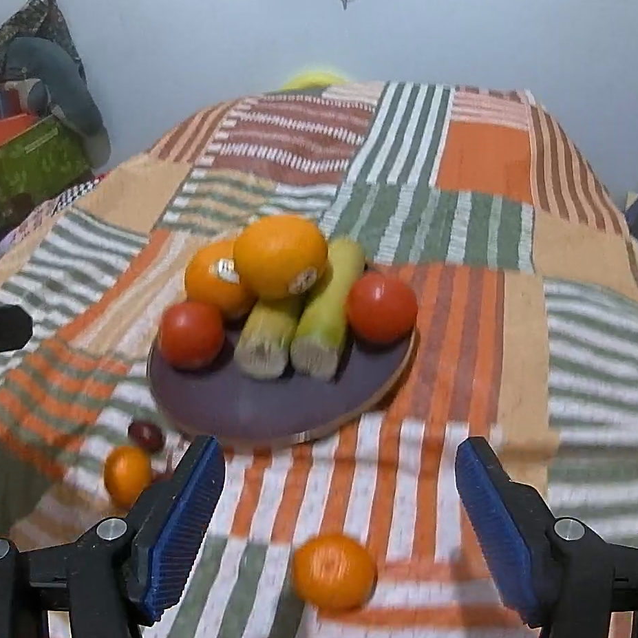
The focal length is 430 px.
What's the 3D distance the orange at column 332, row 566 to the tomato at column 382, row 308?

roughly 156 millimeters

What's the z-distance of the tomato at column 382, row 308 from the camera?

roughly 263 millimeters

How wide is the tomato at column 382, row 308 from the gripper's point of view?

roughly 46 millimeters

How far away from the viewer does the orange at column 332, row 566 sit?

roughly 163 millimeters

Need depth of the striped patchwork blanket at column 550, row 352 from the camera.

roughly 274 millimeters

